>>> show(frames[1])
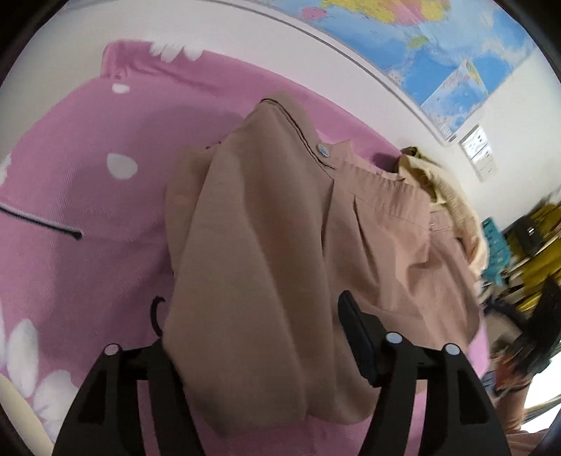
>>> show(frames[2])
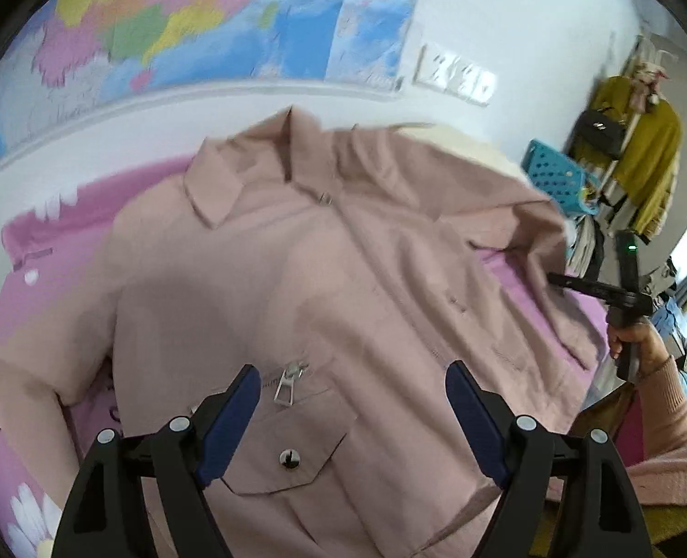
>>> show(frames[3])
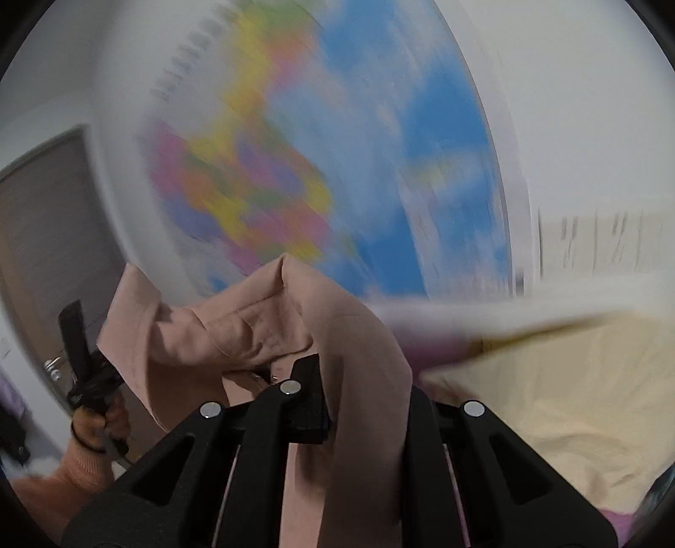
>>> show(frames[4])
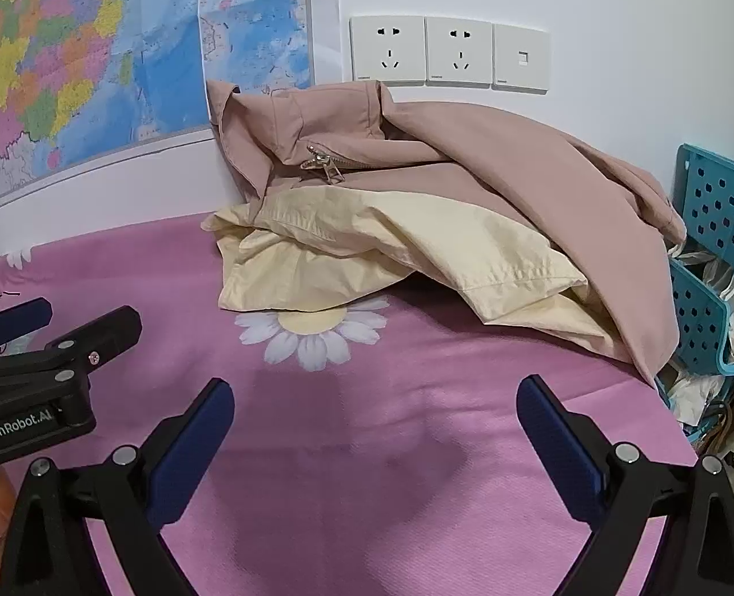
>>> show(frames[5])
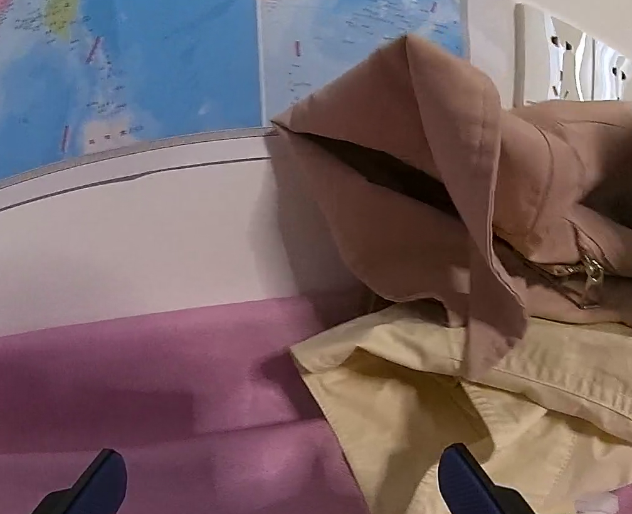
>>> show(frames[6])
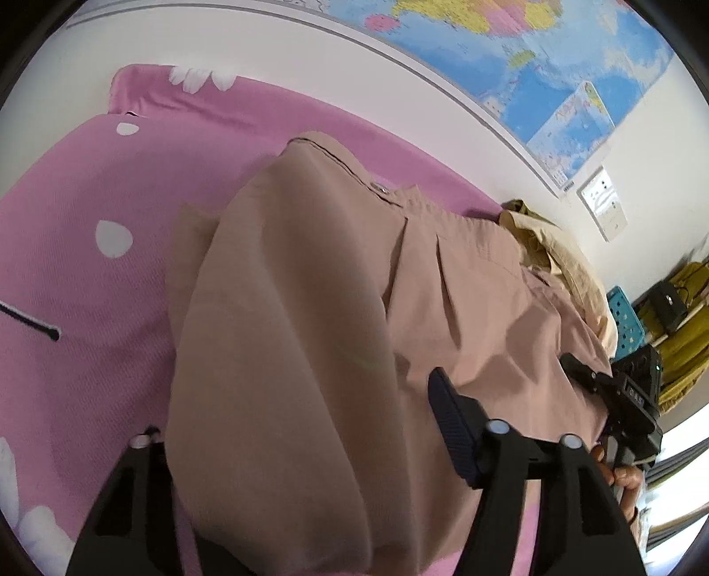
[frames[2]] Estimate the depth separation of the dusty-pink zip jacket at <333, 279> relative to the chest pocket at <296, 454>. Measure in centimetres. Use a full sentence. Relative to the camera, the dusty-pink zip jacket at <333, 279> is deeper than the chest pocket at <296, 454> by 10.7 centimeters.
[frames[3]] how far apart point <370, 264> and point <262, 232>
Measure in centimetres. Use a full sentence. From point <370, 264> to point <262, 232> it is 23.2 centimeters.
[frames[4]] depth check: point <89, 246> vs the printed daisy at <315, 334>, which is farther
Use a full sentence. Measured from the camera, the farther of point <89, 246> and the printed daisy at <315, 334> is point <89, 246>.
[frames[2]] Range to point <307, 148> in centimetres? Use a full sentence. Point <307, 148> lies at roughly 35.4 centimeters from the camera.
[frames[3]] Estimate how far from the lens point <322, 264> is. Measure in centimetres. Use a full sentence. Point <322, 264> appears at a camera distance of 46.6 centimeters.
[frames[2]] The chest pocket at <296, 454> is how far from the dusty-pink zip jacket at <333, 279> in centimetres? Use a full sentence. The real-world distance between the dusty-pink zip jacket at <333, 279> and the chest pocket at <296, 454> is approximately 15.5 centimeters.
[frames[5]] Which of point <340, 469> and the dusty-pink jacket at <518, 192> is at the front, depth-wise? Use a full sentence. Weighing point <340, 469> against the dusty-pink jacket at <518, 192> for camera distance, the nearer is the dusty-pink jacket at <518, 192>.
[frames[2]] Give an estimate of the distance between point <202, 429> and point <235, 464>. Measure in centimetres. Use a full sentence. A string stretched from point <202, 429> to point <235, 464> would measure 10.7 centimeters.
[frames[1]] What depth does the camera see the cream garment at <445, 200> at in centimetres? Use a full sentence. The cream garment at <445, 200> appears at a camera distance of 33.0 centimeters.
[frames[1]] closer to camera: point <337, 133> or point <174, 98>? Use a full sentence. Point <337, 133> and point <174, 98> differ in depth, and the closer of them is point <174, 98>.
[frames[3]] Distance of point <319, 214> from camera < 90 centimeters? Yes.
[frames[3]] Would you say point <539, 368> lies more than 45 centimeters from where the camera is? No.
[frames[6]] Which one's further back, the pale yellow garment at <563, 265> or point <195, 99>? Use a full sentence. Of the pale yellow garment at <563, 265> and point <195, 99>, the one sitting further away is the pale yellow garment at <563, 265>.
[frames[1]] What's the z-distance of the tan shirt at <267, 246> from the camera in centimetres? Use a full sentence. The tan shirt at <267, 246> lies at roughly 11.3 centimeters from the camera.
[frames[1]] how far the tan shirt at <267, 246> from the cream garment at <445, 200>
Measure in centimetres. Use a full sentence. A straight line from the tan shirt at <267, 246> to the cream garment at <445, 200> would be 40.7 centimeters long.
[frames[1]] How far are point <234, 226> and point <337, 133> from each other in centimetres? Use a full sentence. A string stretched from point <234, 226> to point <337, 133> would measure 33.9 centimeters.
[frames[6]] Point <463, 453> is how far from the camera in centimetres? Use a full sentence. The camera is separated from point <463, 453> by 6.9 centimeters.
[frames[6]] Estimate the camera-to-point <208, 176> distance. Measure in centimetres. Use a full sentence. The camera sees point <208, 176> at a depth of 17.2 centimeters.
